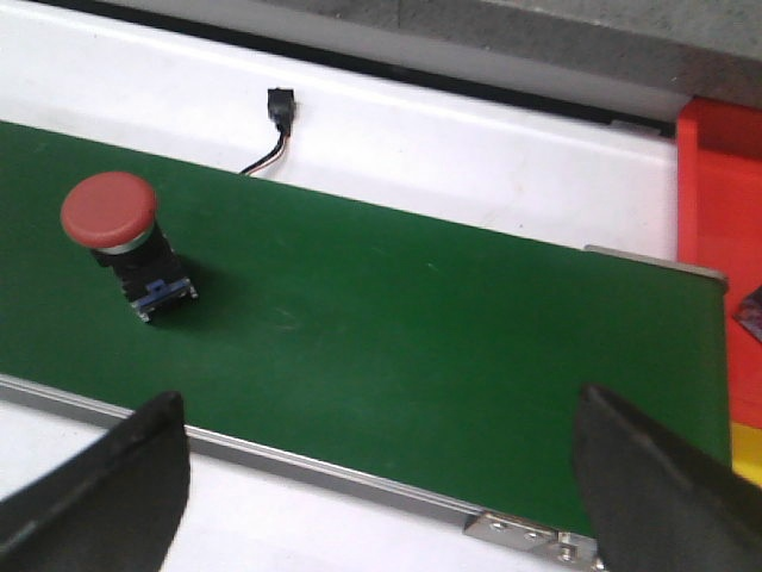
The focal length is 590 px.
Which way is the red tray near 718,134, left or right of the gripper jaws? Right
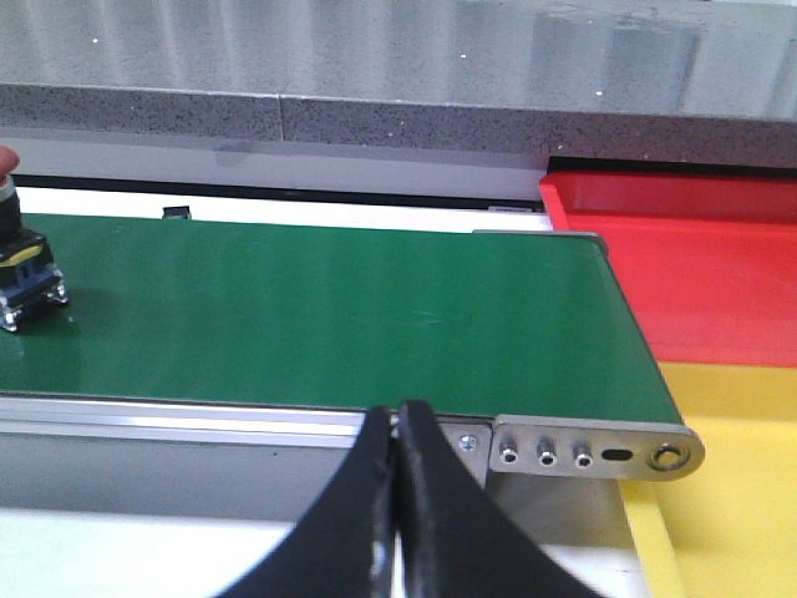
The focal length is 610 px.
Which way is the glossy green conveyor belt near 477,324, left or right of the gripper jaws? Right
